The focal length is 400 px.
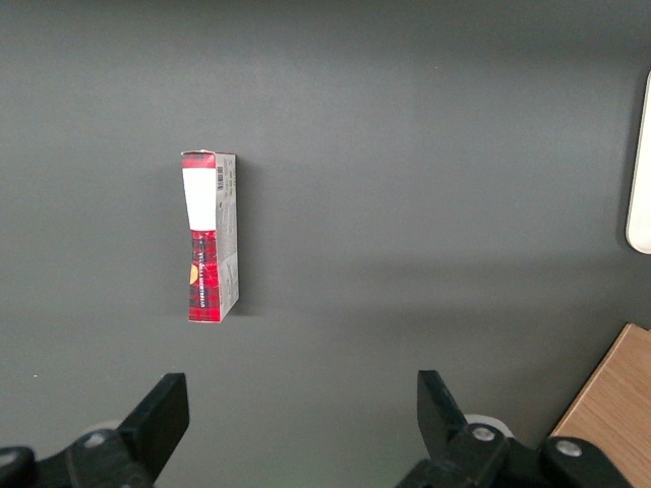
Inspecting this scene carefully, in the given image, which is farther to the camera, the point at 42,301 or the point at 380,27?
the point at 42,301

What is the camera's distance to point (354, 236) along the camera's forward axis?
1.824 ft

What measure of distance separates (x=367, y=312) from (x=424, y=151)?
0.241 m

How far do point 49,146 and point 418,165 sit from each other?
0.499m

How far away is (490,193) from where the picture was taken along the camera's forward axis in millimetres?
543

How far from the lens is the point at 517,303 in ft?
1.892

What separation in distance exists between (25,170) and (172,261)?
229mm

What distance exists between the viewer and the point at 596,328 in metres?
0.586

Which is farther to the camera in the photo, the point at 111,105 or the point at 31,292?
the point at 31,292

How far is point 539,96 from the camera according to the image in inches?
20.38

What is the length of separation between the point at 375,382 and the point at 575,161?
16.73 inches

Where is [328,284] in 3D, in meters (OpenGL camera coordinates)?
(0.000, -0.050, -0.570)

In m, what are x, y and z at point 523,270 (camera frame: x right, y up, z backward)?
(0.281, -0.031, -0.566)

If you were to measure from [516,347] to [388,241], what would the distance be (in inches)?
10.09

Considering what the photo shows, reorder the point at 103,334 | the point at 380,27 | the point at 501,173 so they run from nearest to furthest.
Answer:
the point at 380,27 < the point at 501,173 < the point at 103,334

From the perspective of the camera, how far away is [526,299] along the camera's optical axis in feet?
1.887

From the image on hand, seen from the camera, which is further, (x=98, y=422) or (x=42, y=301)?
(x=98, y=422)

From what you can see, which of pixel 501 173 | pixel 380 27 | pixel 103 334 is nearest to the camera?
pixel 380 27

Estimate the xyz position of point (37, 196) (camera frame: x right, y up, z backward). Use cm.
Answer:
(-40.2, 7.3, -54.1)

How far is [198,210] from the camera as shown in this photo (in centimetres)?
45.1

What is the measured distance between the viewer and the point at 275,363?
0.595 meters

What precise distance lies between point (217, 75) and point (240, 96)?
0.039 m

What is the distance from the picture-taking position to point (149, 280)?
1.863ft
